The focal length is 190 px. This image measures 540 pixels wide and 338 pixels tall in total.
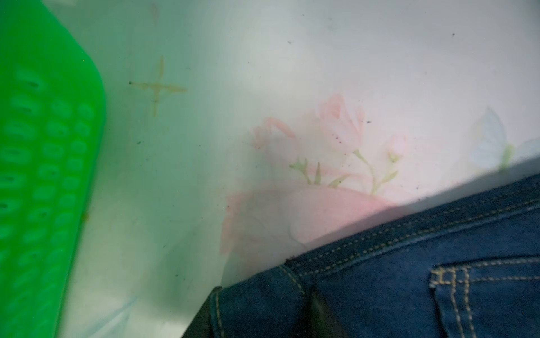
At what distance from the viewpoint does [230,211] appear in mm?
102

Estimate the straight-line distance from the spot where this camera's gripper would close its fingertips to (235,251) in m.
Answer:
0.023

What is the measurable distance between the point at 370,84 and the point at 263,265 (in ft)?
0.365

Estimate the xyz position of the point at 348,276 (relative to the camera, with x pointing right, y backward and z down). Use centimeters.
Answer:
(4.3, -9.7, 4.5)

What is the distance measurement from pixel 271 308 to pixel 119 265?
8.2cm

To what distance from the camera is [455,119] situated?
0.107 meters

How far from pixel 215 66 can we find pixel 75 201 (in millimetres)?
92

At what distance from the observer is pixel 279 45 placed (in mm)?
106

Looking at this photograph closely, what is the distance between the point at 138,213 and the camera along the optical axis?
0.331 ft

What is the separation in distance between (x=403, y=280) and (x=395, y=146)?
0.218ft

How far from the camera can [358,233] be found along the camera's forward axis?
0.104m

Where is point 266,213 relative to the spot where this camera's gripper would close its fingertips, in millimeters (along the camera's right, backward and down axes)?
(2, -9, -35)

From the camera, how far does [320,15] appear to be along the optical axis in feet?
0.351

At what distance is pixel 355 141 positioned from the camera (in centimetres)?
10.5

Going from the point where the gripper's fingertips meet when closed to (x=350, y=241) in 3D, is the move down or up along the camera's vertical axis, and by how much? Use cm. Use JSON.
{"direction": "up", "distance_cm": 2.1}

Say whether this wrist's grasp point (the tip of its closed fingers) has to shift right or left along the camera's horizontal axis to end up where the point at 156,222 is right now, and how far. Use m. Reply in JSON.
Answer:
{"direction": "left", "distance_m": 0.056}

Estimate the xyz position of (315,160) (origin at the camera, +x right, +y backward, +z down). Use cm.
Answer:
(2.8, -10.5, -1.1)

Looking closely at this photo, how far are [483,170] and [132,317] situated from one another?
20.6 centimetres

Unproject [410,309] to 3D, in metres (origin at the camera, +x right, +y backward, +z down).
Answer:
(0.076, -0.097, 0.061)

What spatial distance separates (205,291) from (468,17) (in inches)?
8.11

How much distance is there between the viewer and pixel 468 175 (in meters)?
0.107

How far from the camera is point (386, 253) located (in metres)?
0.098
